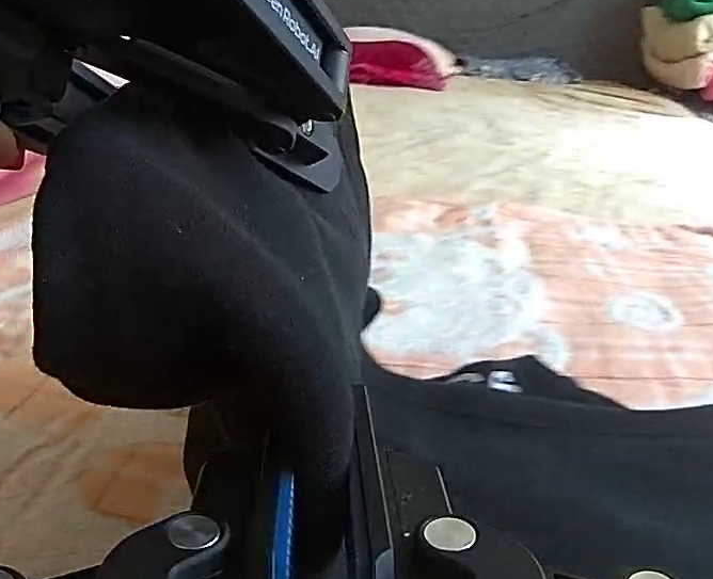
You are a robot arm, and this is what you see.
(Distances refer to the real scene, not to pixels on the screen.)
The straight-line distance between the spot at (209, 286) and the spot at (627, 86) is one hundred eighty-seven centimetres.
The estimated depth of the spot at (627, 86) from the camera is one hundred sixty-eight centimetres.
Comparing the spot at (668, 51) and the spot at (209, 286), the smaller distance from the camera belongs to the spot at (209, 286).
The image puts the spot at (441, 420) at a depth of thirty-one centimetres.
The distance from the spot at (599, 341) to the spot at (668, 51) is one hundred fifty-eight centimetres.
